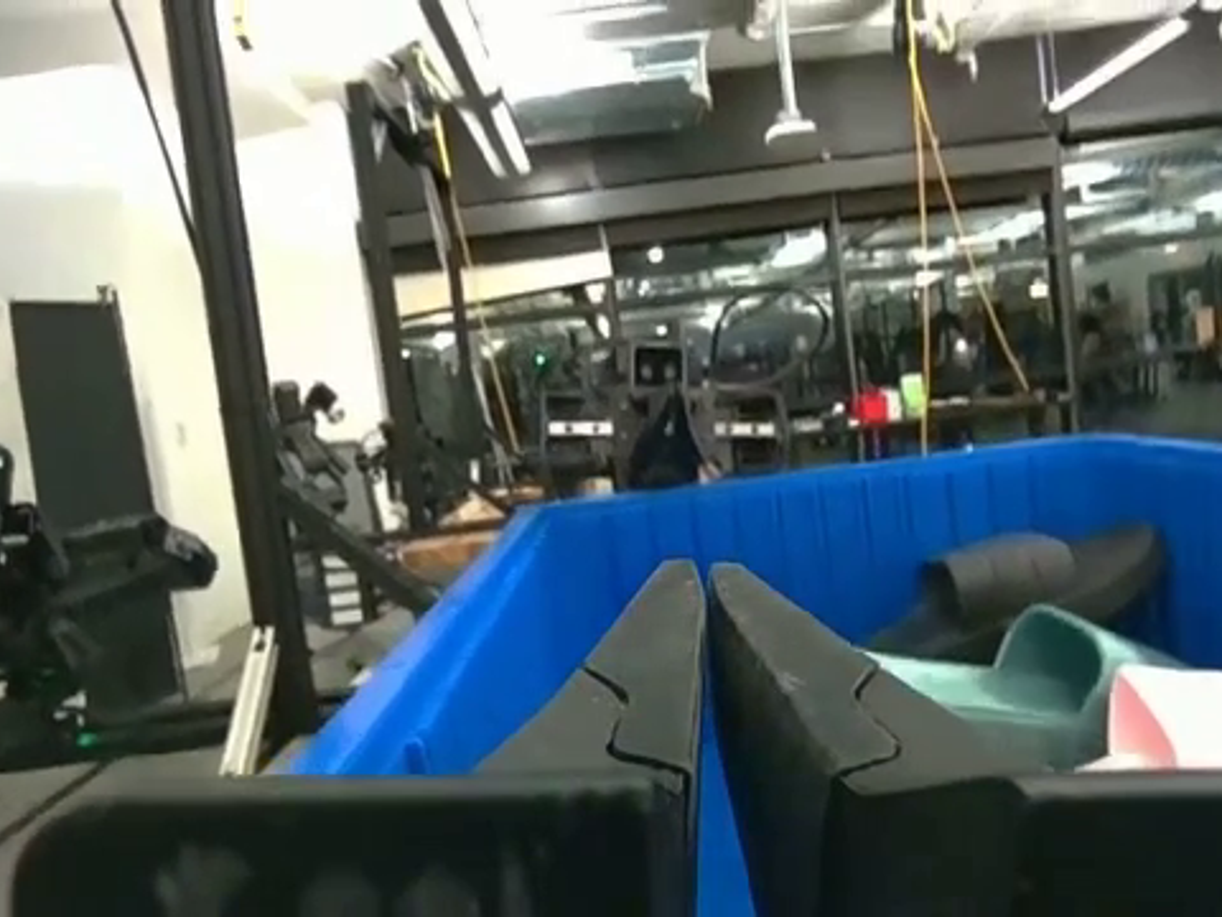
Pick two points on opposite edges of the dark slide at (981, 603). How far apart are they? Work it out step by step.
Real span ≈ 19.2 cm
Edges: (872, 640), (1161, 543)
Span in pixels = √((1161 - 872)² + (640 - 543)²) = 305 px
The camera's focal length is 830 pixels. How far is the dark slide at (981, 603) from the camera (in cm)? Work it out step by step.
Distance from the camera = focal length × real span / span in pixels = 830 × 19.2 / 305 = 52.2 cm
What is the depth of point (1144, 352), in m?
5.437
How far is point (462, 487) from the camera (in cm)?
325.4
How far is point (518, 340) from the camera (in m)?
5.679
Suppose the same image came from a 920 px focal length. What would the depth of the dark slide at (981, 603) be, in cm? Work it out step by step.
Distance from the camera = focal length × real span / span in pixels = 920 × 19.2 / 305 = 57.9 cm
